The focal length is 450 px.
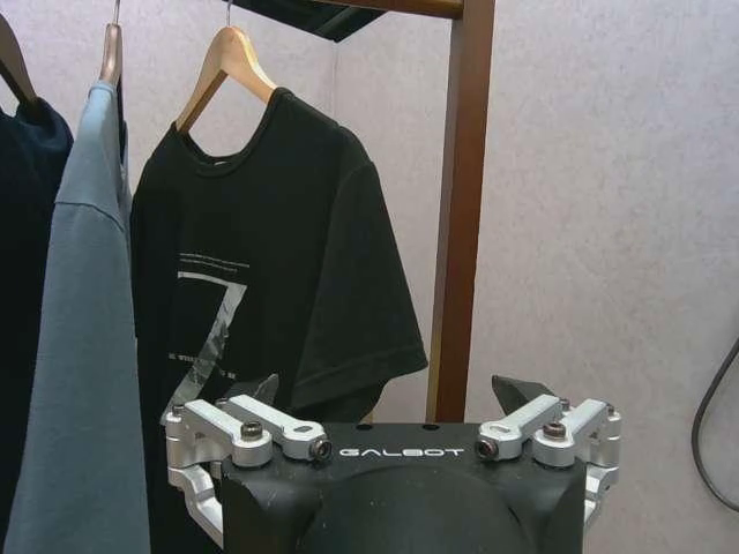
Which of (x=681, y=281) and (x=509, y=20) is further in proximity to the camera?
(x=509, y=20)

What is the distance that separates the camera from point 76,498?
293mm

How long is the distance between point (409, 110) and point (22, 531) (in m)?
1.932

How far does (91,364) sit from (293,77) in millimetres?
2292

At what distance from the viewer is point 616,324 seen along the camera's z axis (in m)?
1.223

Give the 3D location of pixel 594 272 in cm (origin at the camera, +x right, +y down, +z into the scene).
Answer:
(65.2, -1.9, 127.7)

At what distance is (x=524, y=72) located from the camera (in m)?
1.471

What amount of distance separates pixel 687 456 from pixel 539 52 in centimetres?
122.3

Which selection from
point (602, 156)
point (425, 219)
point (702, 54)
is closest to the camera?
point (702, 54)

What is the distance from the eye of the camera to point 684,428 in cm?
108.9

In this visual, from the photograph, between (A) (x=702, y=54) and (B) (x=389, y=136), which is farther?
(B) (x=389, y=136)

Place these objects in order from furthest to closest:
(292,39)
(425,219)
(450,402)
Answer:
1. (292,39)
2. (425,219)
3. (450,402)

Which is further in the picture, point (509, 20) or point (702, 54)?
point (509, 20)

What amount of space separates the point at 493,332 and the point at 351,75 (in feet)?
5.040

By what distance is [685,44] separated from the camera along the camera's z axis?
1098 mm

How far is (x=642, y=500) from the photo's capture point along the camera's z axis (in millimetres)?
1162

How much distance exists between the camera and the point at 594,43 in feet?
4.210

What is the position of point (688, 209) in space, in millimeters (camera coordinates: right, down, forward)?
(787, -171, 1086)

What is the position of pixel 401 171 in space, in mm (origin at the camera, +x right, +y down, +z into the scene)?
(162, -475, 1980)

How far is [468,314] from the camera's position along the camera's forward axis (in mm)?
528

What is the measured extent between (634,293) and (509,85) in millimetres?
800

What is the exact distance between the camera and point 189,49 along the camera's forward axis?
6.649ft

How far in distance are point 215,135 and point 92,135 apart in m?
1.945
